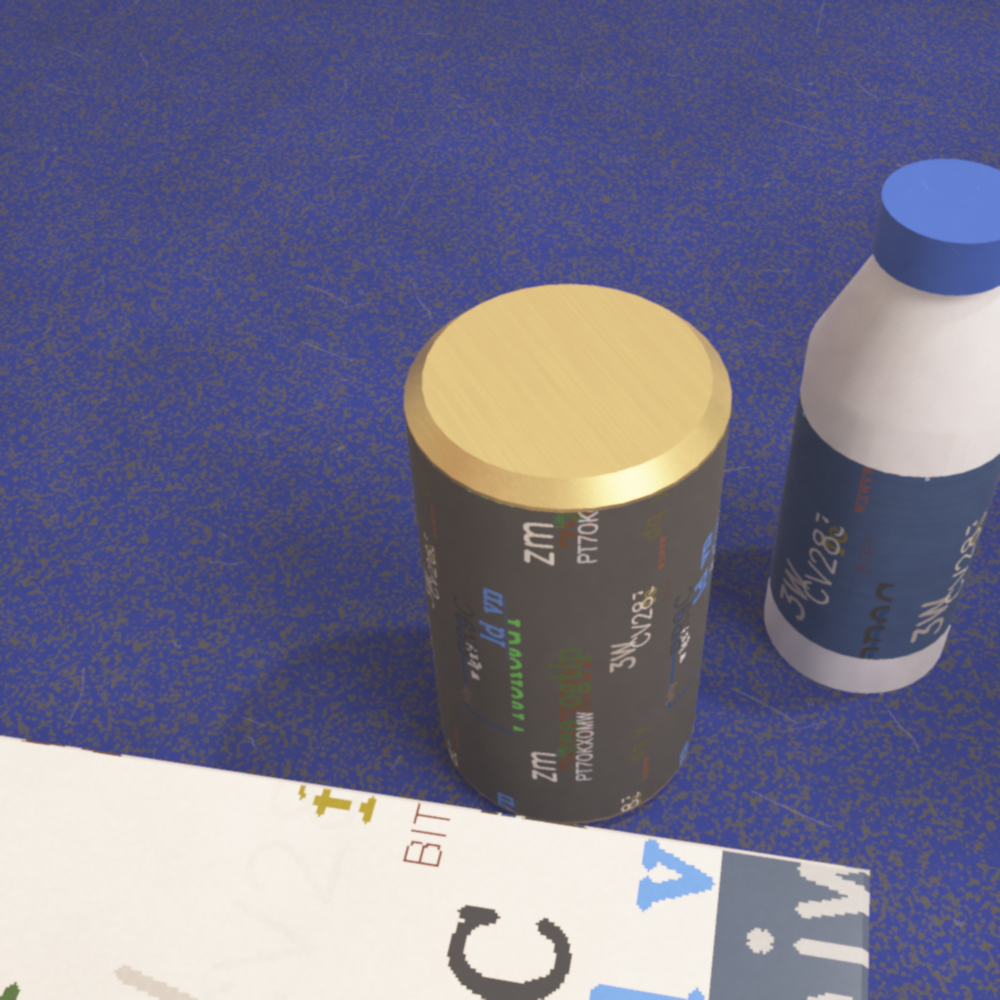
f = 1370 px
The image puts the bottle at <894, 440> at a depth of 29.9 cm.
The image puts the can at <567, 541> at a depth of 26.1 cm.
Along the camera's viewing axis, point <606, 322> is 28.4 cm out.
